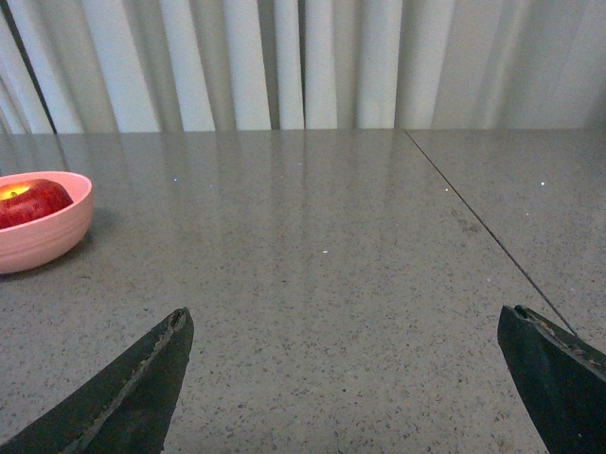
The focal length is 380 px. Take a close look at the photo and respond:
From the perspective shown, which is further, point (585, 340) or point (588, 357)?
point (585, 340)

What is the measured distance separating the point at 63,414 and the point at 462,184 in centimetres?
49.1

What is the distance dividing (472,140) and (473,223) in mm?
313

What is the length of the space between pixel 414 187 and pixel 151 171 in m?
0.364

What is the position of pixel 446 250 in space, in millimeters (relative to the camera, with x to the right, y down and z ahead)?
(132, 17, 347)

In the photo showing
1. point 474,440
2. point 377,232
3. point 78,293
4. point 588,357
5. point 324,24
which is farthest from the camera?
point 324,24

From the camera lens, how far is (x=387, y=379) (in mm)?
226

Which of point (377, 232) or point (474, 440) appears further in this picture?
point (377, 232)

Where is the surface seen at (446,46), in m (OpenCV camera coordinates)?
(0.254, -0.329, 0.665)

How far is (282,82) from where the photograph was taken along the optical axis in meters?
0.677

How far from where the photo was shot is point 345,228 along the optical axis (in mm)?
385

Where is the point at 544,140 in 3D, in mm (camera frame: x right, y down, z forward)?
(415, -157, 642)

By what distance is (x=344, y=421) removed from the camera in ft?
0.667

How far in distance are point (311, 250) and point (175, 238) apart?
0.136m

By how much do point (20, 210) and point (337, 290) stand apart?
266 mm

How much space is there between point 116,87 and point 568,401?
2.546 feet

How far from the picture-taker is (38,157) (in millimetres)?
598

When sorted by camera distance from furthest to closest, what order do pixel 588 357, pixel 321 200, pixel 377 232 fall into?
1. pixel 321 200
2. pixel 377 232
3. pixel 588 357

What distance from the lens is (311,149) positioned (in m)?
0.610

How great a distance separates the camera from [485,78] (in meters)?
0.703

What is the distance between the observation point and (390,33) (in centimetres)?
63.4

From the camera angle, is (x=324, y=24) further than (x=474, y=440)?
Yes

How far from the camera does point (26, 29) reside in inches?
24.52
